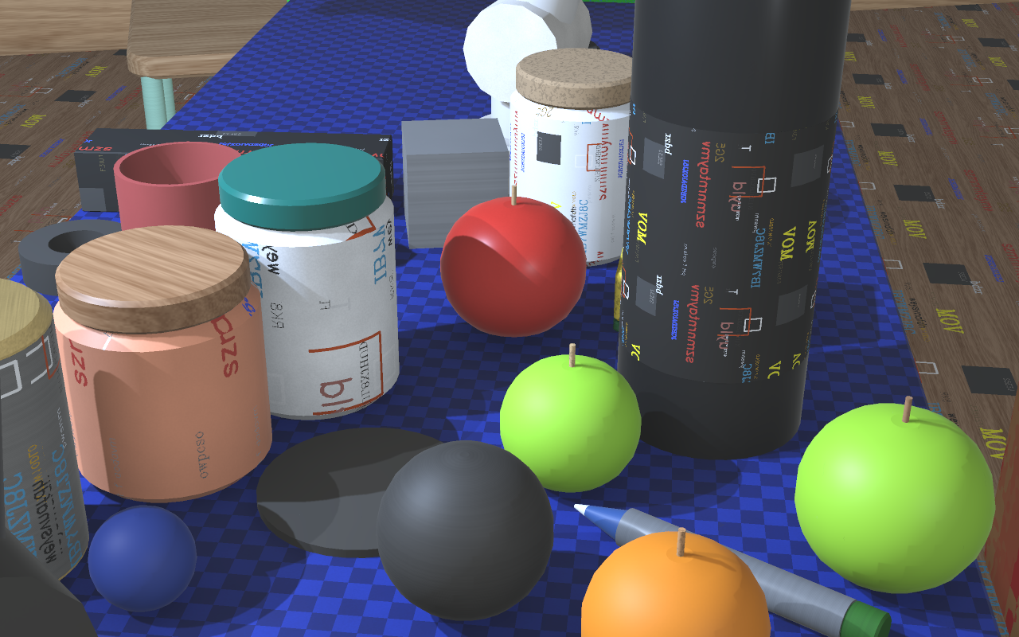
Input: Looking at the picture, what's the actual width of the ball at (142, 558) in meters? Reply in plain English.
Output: About 0.039 m, judging by the image.
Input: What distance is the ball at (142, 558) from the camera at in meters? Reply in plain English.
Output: 0.501 m.
